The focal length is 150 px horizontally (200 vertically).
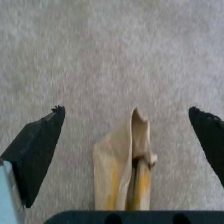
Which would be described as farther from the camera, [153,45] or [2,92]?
[153,45]

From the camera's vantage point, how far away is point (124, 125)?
0.14 metres

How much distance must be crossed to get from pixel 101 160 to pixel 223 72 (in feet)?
0.94

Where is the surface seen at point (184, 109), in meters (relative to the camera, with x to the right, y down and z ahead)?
(0.119, -0.003, 0.243)

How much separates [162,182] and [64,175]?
0.409ft

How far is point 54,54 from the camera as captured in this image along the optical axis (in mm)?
213

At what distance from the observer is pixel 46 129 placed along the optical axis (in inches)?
3.65

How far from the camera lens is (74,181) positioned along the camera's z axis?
17.3 cm

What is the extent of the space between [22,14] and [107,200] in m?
0.22

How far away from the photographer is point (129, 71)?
0.24 meters

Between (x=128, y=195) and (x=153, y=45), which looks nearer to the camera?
(x=128, y=195)

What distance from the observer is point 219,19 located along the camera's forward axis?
0.35 meters

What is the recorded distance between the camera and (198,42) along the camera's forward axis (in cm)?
30.2

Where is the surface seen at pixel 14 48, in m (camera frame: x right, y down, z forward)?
(-0.128, -0.063, 0.200)

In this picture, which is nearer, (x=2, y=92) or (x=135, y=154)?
(x=135, y=154)

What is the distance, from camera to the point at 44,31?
219 millimetres

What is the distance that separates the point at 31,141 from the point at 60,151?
0.10m
